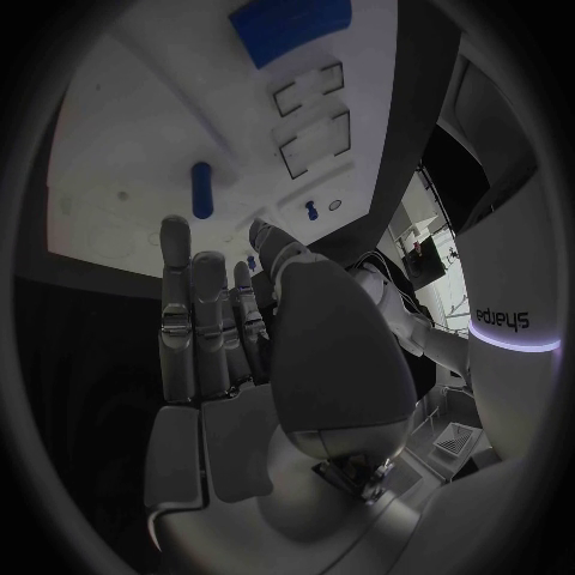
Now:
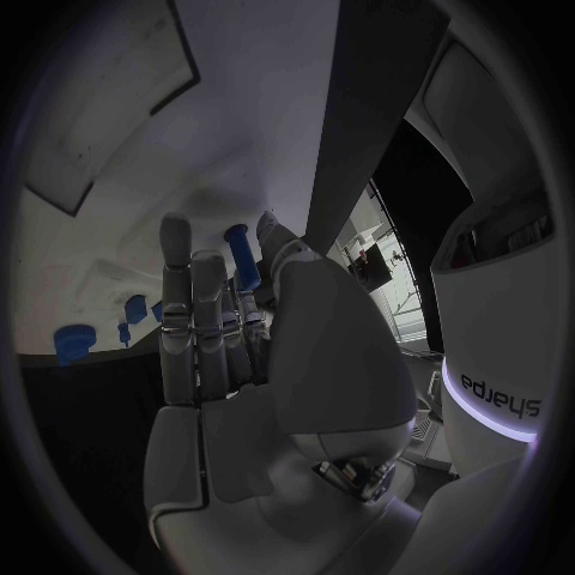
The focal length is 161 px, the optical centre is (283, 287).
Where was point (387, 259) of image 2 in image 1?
[443, 256]
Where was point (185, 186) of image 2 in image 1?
[323, 177]
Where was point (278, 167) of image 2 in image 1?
[360, 171]
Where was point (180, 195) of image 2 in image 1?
[320, 181]
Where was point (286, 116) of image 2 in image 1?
[366, 150]
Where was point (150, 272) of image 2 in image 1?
[285, 220]
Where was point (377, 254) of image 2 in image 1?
[432, 248]
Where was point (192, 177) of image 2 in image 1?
[327, 174]
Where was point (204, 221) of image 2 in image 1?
[323, 195]
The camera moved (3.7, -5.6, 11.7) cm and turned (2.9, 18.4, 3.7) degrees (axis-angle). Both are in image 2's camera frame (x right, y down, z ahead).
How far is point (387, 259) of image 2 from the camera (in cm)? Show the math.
In image 1: (443, 256)
Lens distortion: too large to triangulate
Estimated depth ≈ 304.7 cm
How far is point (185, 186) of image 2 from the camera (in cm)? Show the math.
In image 1: (323, 177)
Lens distortion: too large to triangulate
Estimated depth ≈ 7.2 cm
